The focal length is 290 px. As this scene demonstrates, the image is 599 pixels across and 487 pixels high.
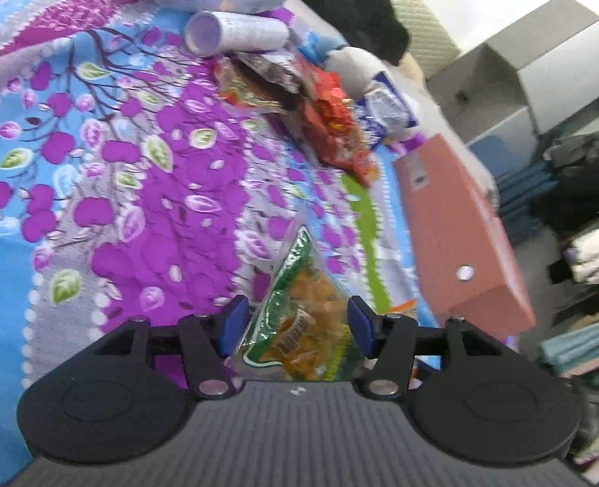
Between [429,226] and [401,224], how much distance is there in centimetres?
4.4

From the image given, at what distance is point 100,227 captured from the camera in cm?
12.7

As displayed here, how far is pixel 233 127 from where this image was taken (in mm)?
241

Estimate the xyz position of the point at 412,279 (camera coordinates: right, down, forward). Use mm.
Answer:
(154, 50, 367)

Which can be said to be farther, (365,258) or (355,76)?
(355,76)

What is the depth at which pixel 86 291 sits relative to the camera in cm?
11.1

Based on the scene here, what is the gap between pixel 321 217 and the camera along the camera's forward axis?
268 millimetres

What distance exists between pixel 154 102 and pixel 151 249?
12.1cm

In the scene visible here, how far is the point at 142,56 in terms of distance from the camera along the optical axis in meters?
0.191

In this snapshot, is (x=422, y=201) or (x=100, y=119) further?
(x=422, y=201)

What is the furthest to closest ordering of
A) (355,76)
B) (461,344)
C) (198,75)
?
(355,76)
(198,75)
(461,344)

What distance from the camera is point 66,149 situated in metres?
0.122

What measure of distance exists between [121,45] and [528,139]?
8.906 ft

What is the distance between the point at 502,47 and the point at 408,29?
2.474 feet

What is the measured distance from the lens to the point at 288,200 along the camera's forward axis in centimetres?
24.5

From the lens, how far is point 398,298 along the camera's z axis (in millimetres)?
316

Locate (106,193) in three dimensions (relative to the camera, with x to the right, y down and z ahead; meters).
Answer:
(-0.111, -0.028, 0.136)

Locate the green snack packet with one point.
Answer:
(300, 313)
